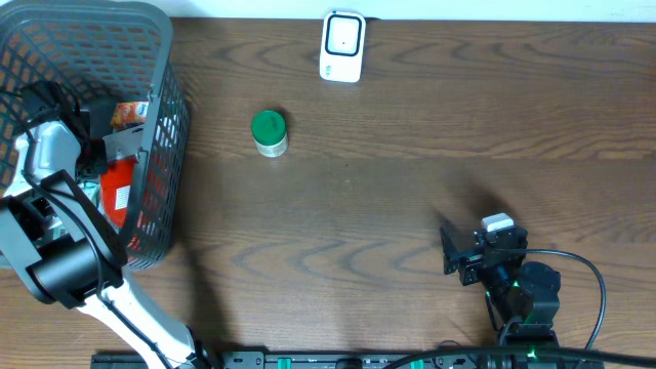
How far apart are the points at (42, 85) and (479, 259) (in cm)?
73.1
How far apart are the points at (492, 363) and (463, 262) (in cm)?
15.3
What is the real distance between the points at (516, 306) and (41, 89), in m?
0.778
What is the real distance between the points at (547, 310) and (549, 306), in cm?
0.7
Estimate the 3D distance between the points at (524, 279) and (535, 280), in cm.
1.5
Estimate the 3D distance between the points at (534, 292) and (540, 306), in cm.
1.9
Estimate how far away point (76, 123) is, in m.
0.690
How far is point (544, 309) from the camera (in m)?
0.616
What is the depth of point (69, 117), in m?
0.677
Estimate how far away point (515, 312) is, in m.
0.684
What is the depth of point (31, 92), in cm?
71.7
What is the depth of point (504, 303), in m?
0.699
